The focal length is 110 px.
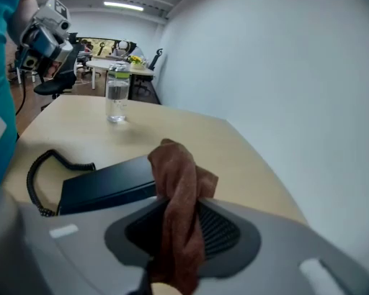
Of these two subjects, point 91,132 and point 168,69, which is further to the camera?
point 168,69

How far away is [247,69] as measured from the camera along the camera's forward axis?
58.6 cm

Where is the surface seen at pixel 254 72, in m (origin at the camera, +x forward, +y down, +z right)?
(0.543, -0.478, 0.452)

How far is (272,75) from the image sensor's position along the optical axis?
1.470 feet

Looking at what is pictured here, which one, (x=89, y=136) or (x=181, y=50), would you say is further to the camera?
(x=181, y=50)

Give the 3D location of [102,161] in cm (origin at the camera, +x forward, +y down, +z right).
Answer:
(19.8, 3.1, -17.4)

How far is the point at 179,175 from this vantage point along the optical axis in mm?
101

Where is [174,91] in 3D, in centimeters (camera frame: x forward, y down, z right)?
(169.0, -93.4, -17.0)

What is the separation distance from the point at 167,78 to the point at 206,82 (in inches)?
55.28

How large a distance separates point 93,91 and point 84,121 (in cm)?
248.1

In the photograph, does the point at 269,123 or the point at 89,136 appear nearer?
the point at 89,136

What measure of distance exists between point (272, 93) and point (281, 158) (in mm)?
355

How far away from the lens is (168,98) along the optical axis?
1.909 m

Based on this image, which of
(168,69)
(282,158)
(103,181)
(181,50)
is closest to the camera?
(103,181)

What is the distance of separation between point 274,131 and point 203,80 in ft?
2.813

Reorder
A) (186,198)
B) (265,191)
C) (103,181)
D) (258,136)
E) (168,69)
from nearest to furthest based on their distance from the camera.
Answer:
(186,198)
(103,181)
(265,191)
(258,136)
(168,69)

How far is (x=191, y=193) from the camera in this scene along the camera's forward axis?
0.297 ft

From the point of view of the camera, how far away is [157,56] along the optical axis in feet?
7.224

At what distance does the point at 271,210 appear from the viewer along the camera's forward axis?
27.0 cm

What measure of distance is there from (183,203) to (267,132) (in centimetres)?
63.4

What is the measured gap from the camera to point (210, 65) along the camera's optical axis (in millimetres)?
920

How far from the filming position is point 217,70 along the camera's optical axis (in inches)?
32.72

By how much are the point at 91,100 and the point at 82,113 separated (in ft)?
0.356
